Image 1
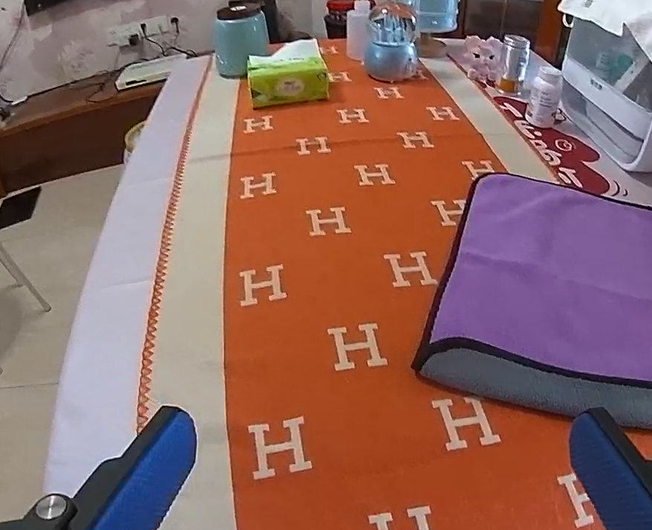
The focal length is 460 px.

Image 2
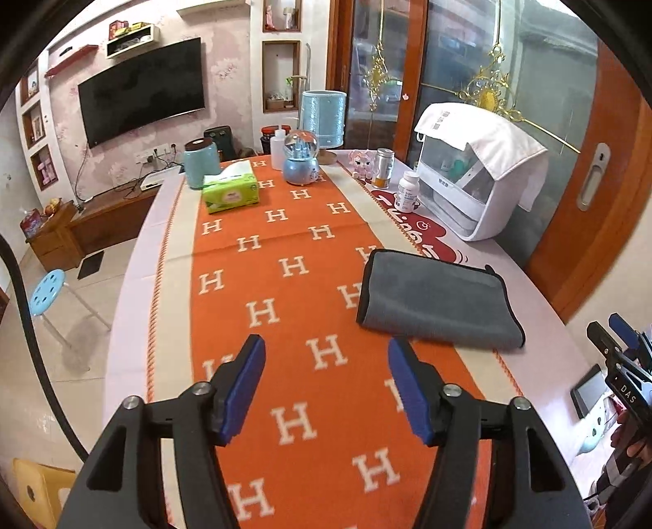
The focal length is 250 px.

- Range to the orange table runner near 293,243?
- About 492 millimeters
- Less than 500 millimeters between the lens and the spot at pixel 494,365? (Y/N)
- Y
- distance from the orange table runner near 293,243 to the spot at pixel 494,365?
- About 427 millimeters
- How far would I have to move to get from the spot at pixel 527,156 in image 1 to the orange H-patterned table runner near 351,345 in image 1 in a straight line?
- About 421 millimeters
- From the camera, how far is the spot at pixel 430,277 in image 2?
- About 430 millimeters
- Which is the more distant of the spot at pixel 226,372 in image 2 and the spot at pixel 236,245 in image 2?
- The spot at pixel 236,245 in image 2
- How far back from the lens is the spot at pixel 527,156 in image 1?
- About 618 millimeters
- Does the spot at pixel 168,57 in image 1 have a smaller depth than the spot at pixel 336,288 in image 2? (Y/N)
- N
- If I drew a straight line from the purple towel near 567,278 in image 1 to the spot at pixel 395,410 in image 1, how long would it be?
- About 240 millimeters
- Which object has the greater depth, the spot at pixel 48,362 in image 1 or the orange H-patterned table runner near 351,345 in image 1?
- The spot at pixel 48,362 in image 1
